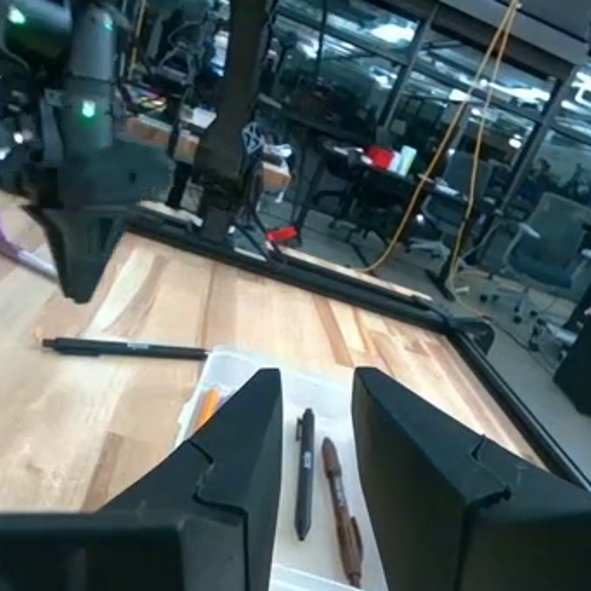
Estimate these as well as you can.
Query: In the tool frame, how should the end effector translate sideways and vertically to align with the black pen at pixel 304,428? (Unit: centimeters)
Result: 1.0 cm right, 19.4 cm down.
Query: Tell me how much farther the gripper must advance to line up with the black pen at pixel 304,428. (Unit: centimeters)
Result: 28.5 cm forward.
